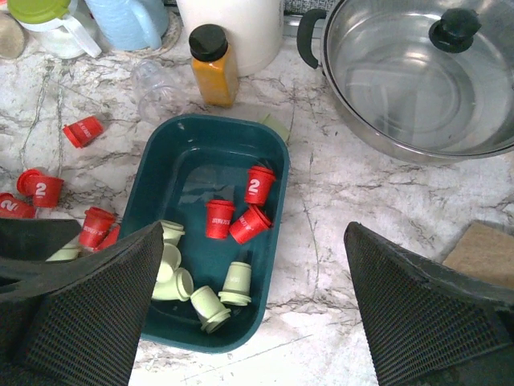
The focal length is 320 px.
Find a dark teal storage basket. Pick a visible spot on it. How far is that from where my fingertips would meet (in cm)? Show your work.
Where the fingertips would meet: at (246, 233), depth: about 14.9 cm
Dark teal storage basket: at (198, 157), depth: about 41.7 cm
Ahead = object depth - fingertip depth = 41.7 - 14.9 = 26.8 cm
Right of the fingertips: about -7.4 cm
Down from the fingertips: about -6.8 cm
Distance = sqrt(ahead^2 + right^2 + down^2) = sqrt(26.8^2 + (-7.4)^2 + (-6.8)^2) = 28.6 cm
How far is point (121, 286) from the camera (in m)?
0.103
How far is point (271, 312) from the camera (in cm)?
36.2
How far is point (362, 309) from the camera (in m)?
0.126
